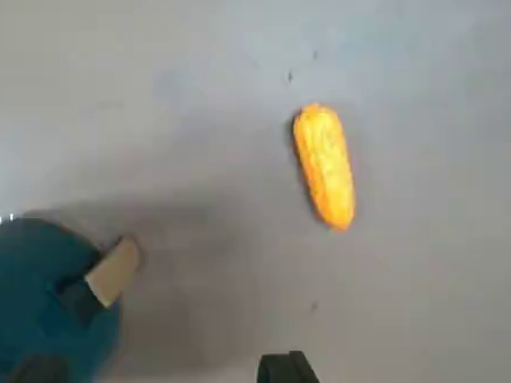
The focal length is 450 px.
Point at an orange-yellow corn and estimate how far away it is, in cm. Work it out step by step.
Location: (318, 129)
Endpoints: (311, 105), (343, 230)
Size in pixels = sqrt((343 - 311)**2 + (230 - 105)**2) = 129 px
Physical size ~ 13.7 cm
Depth = focal length * physical size / size in pixels = 450 * 13.7 / 129 = 47.8 cm
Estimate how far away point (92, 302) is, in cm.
41.4
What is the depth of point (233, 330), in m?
0.554
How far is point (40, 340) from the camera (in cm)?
36.7
